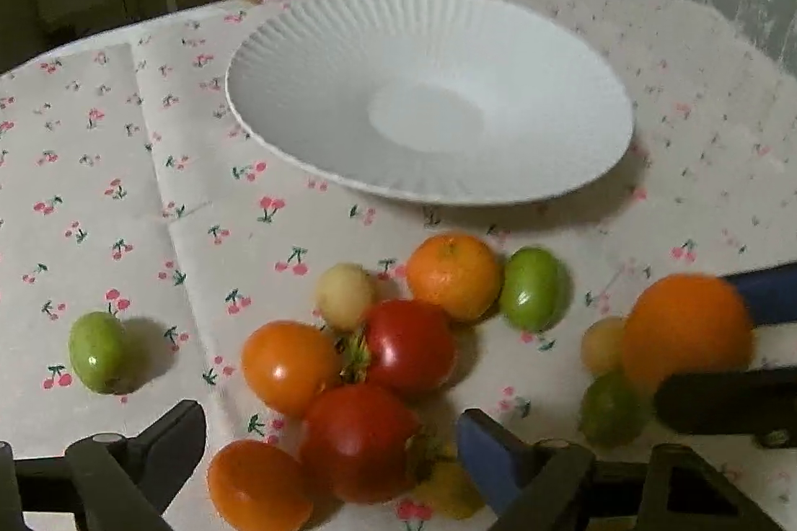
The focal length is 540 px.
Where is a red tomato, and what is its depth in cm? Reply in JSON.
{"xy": [355, 433], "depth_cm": 15.6}
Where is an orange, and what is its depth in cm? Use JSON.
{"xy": [456, 274], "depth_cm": 19.7}
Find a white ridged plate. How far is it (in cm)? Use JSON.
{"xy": [432, 95], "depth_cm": 29.7}
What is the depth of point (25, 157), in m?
0.290
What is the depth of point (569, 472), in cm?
8.7
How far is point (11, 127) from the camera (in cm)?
31.2
